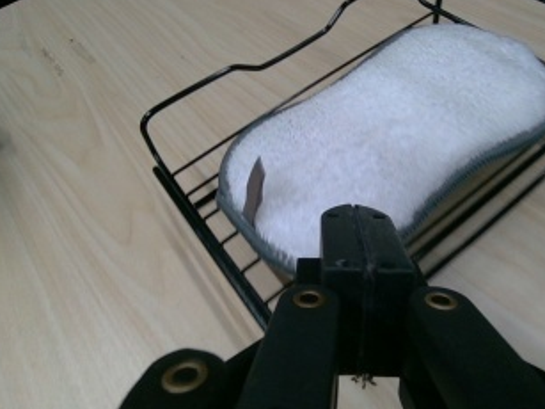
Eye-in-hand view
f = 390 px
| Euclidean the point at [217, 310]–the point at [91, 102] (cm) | 20.1 |
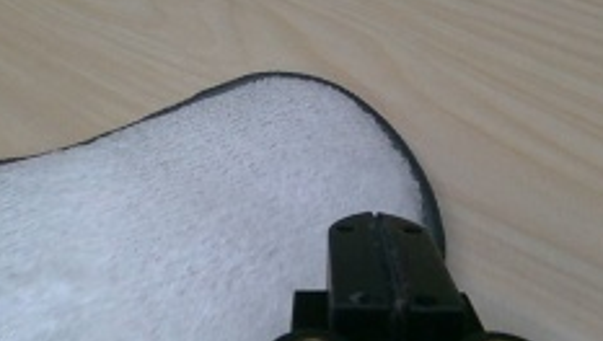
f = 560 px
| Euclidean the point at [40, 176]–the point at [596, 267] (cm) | 15.3 |
